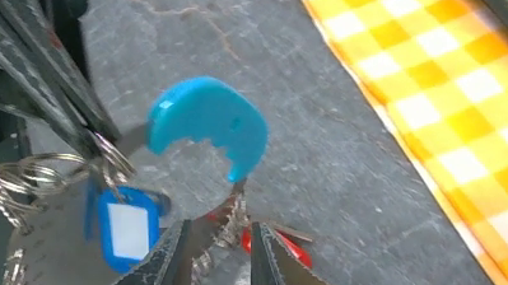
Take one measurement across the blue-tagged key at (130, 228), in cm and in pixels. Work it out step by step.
True size ≈ 2.1 cm
Edge pixels: (99, 233), (160, 225)
Apparent size = √((160 − 99)² + (233 − 225)²) = 62 px
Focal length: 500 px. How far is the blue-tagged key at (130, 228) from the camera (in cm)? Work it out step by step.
Distance = focal length × true size / apparent size = 500 × 2.1 / 62 = 16.9 cm
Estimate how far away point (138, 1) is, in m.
0.463
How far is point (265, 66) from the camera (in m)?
0.402
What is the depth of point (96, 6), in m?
0.469
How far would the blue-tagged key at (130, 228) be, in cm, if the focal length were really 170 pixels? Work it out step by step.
Distance = focal length × true size / apparent size = 170 × 2.1 / 62 = 5.8 cm
